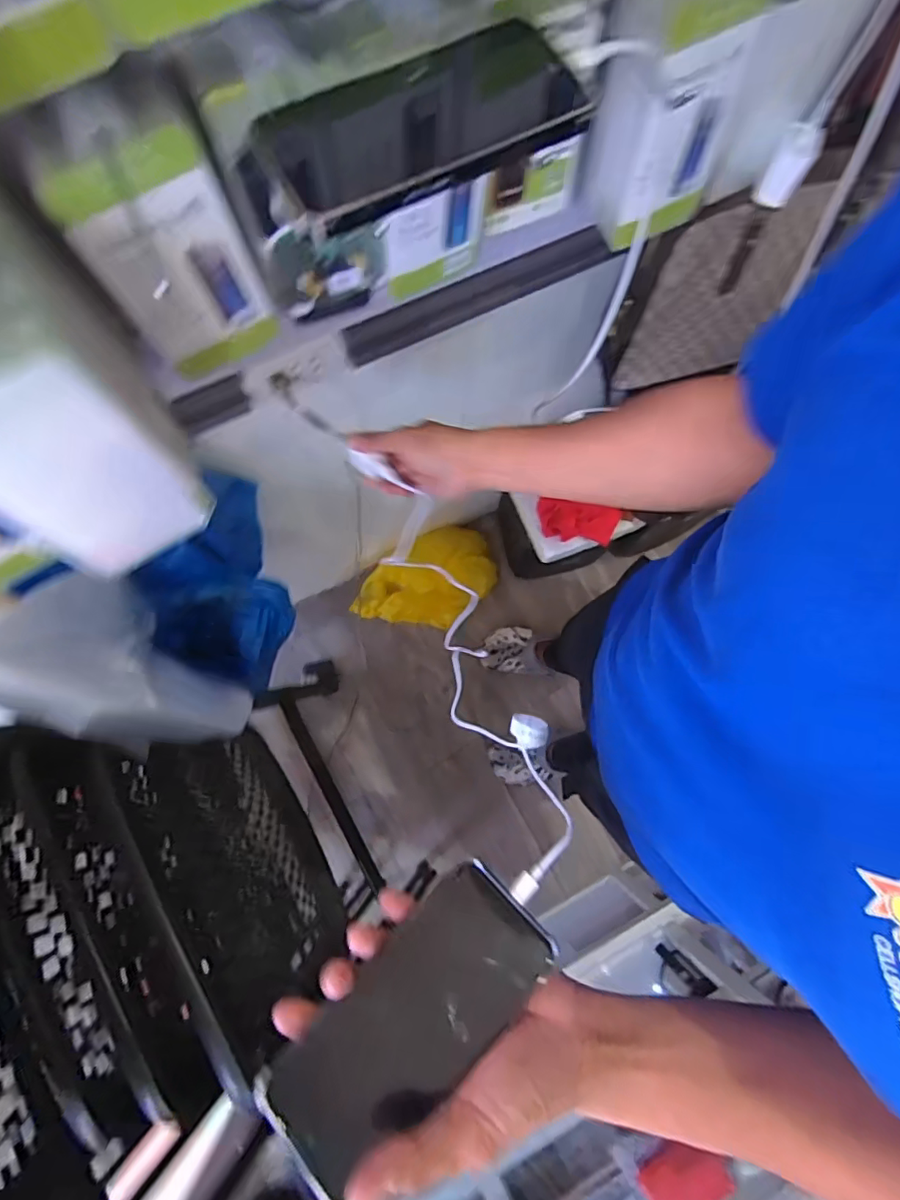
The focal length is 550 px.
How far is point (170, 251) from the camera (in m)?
0.35
